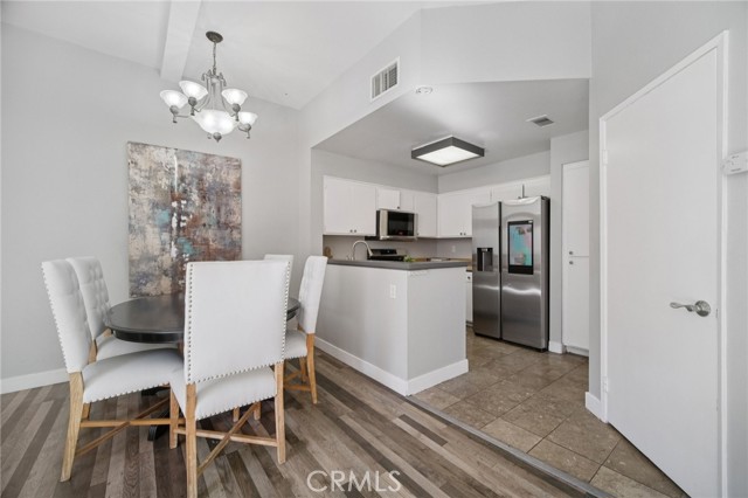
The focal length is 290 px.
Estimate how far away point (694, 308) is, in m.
1.326
